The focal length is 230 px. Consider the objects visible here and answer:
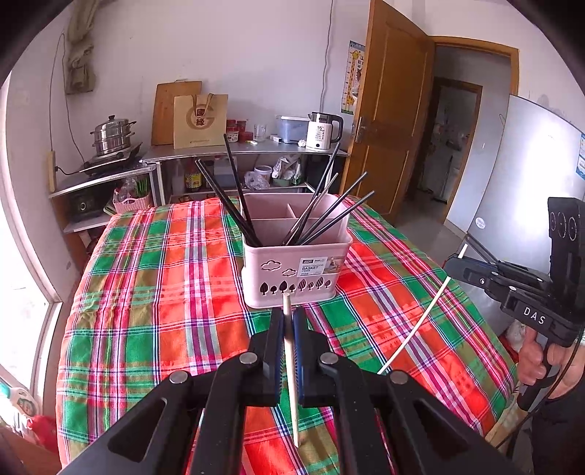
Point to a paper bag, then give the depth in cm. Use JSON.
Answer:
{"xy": [199, 121], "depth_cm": 102.7}

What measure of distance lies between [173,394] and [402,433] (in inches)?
2.85

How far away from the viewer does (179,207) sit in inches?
21.05

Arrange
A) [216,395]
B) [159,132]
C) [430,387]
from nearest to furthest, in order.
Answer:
[216,395] < [430,387] < [159,132]

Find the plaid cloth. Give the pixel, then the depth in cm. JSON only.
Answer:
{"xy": [165, 292], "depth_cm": 32.0}

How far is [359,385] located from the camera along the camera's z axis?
0.205 feet

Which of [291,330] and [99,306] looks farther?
[99,306]

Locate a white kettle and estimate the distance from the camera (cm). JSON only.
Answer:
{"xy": [324, 132], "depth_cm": 114.7}

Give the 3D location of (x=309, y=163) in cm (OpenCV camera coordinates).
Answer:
(15.0, -70.5, 161.1)

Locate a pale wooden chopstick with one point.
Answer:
(291, 365)

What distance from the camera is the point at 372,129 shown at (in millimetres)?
1247

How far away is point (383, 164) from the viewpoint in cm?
149.1

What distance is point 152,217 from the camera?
1.608ft

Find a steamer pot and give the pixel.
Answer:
(112, 135)

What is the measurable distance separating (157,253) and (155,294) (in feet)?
0.37

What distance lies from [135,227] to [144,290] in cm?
22.5

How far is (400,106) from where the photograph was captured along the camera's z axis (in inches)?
48.05

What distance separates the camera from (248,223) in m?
0.29

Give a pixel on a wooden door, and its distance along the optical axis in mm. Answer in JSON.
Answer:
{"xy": [391, 121], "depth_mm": 1271}

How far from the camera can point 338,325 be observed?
31.9cm

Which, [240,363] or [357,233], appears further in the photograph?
[357,233]

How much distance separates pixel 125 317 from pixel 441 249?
2.52 metres

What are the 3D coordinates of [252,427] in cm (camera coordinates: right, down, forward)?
(-4.1, 18.8, 19.1)
